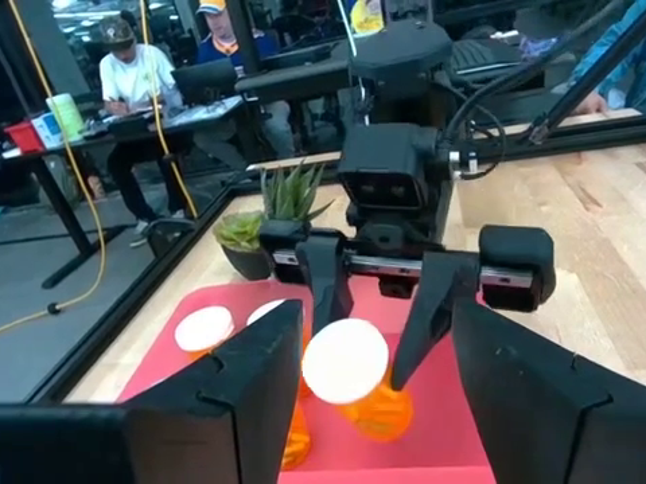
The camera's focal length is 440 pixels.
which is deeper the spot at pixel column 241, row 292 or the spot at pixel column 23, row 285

spot at pixel column 23, row 285

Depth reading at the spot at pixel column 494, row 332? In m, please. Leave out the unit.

0.08

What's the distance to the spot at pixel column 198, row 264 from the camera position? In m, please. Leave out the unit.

0.58

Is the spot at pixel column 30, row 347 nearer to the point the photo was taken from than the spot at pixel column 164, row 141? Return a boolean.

true

